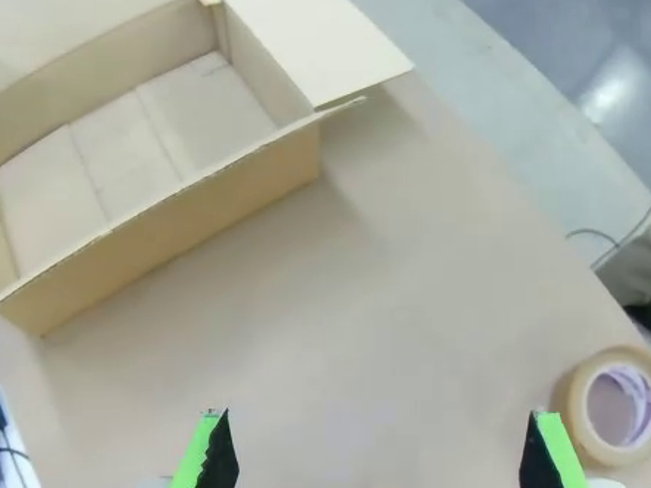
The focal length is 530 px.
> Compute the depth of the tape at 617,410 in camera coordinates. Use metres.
0.455 meters
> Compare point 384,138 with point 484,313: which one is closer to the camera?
Point 484,313
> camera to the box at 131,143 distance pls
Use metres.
0.599 meters
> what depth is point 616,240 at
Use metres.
1.563 meters
